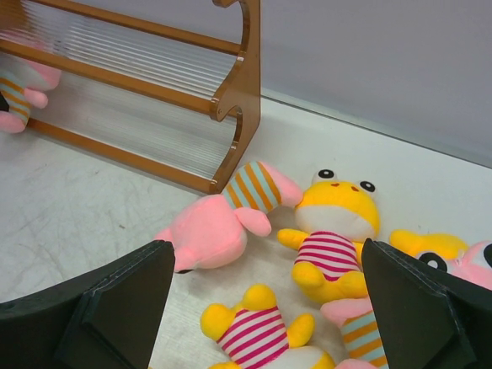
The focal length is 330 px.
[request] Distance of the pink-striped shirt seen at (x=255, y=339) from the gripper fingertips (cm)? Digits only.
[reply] 25.9
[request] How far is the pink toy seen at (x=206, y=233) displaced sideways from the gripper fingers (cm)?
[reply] left by 7.4
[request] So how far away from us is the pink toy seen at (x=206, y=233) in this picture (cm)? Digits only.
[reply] 41.9
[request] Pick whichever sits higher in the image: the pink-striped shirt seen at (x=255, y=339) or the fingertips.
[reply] the fingertips
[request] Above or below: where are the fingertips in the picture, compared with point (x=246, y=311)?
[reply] above
